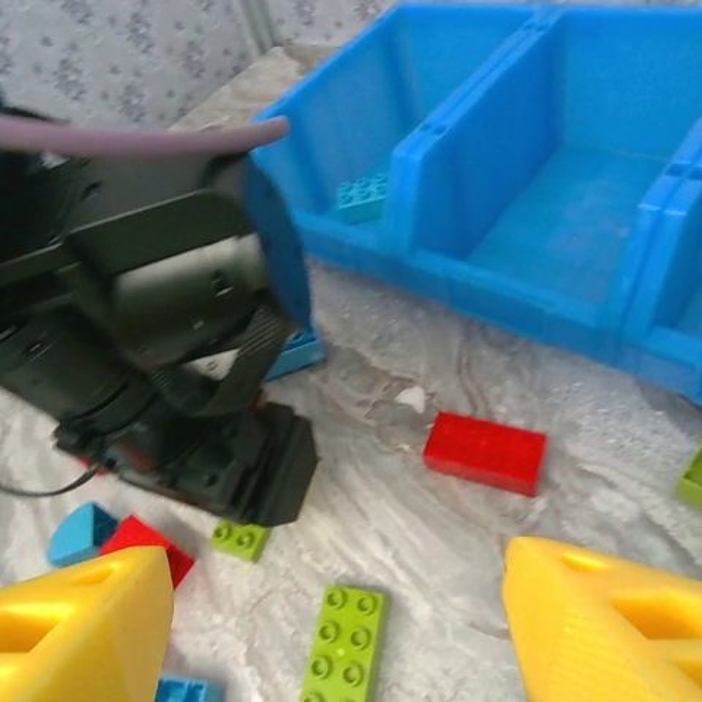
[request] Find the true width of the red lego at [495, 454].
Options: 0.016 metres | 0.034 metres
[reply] 0.034 metres
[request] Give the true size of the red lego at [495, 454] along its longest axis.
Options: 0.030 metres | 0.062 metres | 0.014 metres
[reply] 0.062 metres
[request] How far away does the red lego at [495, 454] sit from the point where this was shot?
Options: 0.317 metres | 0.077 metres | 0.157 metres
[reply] 0.317 metres
